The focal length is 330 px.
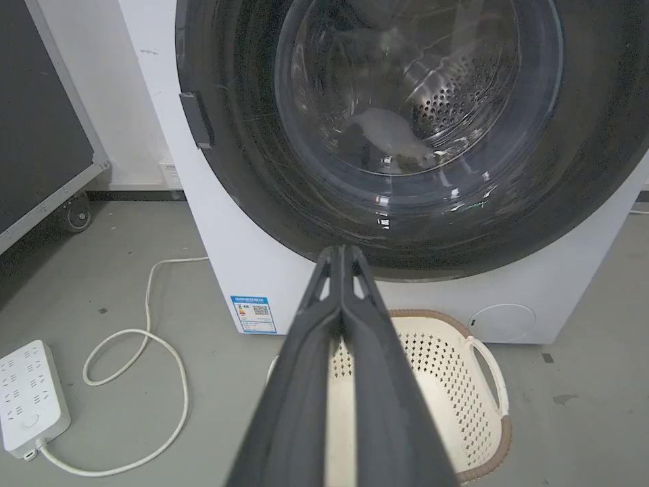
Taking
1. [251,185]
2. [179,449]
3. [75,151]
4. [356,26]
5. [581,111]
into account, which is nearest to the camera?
[581,111]

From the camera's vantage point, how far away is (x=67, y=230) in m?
1.13

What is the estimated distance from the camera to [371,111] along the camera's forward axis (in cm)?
41.0

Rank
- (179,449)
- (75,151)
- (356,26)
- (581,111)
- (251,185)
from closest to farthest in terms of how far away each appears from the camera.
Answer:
(581,111) → (356,26) → (251,185) → (179,449) → (75,151)

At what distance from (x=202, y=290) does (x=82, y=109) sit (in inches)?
28.06

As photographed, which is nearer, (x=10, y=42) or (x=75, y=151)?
(x=10, y=42)

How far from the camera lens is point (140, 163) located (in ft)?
3.74

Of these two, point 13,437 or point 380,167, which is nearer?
point 380,167

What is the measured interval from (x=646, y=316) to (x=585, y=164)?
1.888 feet

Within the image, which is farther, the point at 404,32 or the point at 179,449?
the point at 179,449

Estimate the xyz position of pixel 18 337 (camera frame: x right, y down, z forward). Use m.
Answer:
(-0.714, 0.221, 0.790)

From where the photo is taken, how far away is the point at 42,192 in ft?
3.02

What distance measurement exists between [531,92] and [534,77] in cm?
1.6

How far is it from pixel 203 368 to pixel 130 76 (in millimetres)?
845

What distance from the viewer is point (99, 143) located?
1101 millimetres

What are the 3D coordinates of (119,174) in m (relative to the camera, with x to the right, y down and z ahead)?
(-0.713, -0.242, 1.181)

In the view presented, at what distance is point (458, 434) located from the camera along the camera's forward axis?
19.90 inches

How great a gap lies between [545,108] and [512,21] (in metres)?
0.10

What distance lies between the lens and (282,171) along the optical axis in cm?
42.1

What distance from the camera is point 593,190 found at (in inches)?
13.27

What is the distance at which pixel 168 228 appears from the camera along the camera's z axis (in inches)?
42.52

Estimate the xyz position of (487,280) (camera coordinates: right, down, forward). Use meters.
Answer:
(0.260, 0.060, 0.510)

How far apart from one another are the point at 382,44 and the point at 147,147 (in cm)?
98.6
